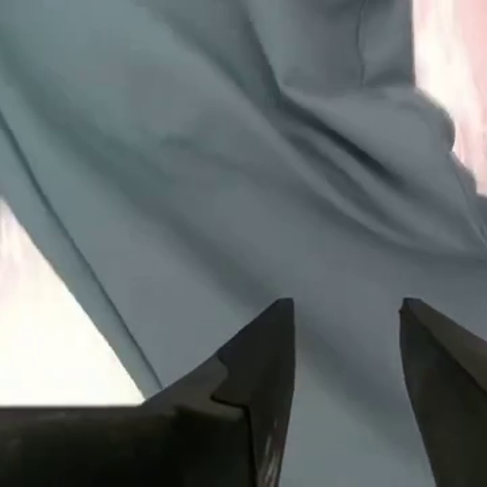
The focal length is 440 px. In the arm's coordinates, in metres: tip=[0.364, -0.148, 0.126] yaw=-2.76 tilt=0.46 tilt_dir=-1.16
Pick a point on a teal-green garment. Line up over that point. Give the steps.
Teal-green garment: at (204, 137)
Going straight down, the gripper lands at: (327, 304)
Offset right in the image ≈ -0.064 m
Offset up in the image ≈ 0.087 m
Image right, in the arm's axes = (cos(yaw), sin(yaw)) = (cos(-2.76), sin(-2.76)) = (-0.928, -0.372)
Image up, in the arm's axes = (-sin(yaw), cos(yaw)) = (0.372, -0.928)
Move = offset right × image right + offset up × image up = -0.064 × (-0.928, -0.372) + 0.087 × (0.372, -0.928) = (0.092, -0.057) m
New position = tip + move = (0.364, -0.148) + (0.092, -0.057) = (0.456, -0.205) m
Length of the move = √(0.092² + (-0.057)²) = 0.108 m
Lined up before moving (within 0.02 m)? 0.108 ≥ 0.02, so no
